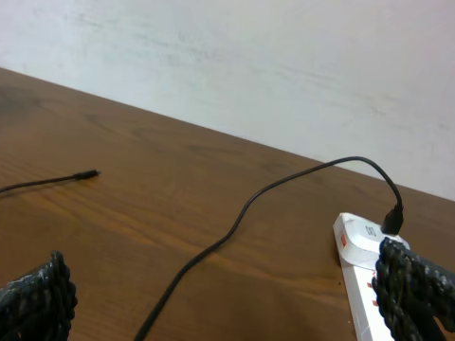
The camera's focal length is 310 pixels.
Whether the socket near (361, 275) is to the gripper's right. yes
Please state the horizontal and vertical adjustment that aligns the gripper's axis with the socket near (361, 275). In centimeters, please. 15.0 centimeters to the right / 16.1 centimeters down
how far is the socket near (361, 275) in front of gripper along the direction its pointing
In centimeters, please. about 17.3 centimeters
